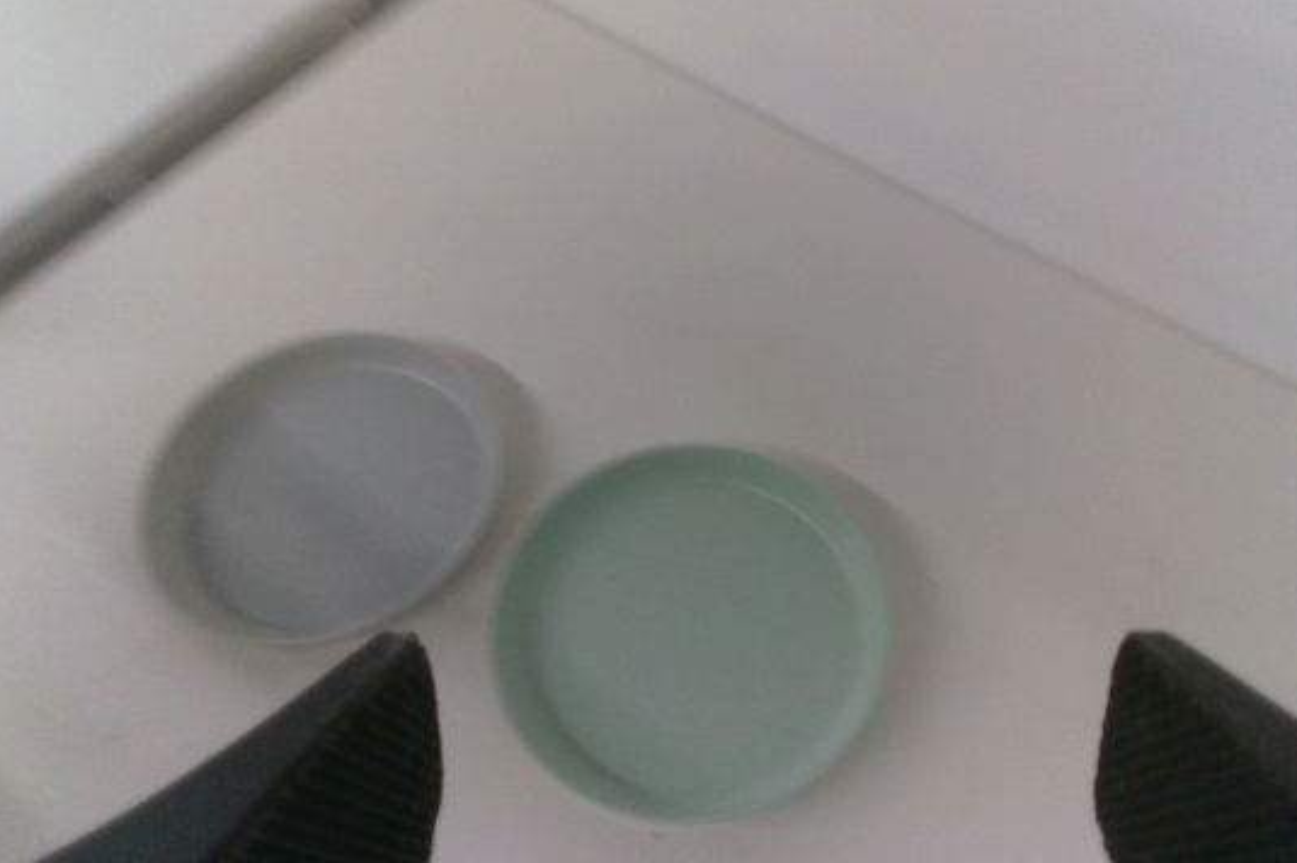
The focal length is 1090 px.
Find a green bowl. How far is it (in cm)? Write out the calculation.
Location: (694, 626)
Edge pixels: (493, 635), (890, 635)
Apparent span = 890 − 493 = 397 px
Physical span ≈ 18.4 cm
Depth = focal length × physical span / apparent span = 1090 × 18.4 / 397 = 50.5 cm
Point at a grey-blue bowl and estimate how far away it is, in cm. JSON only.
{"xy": [333, 483], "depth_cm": 58.1}
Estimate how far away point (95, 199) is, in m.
0.741
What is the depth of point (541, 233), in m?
0.676
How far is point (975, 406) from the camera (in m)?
0.585
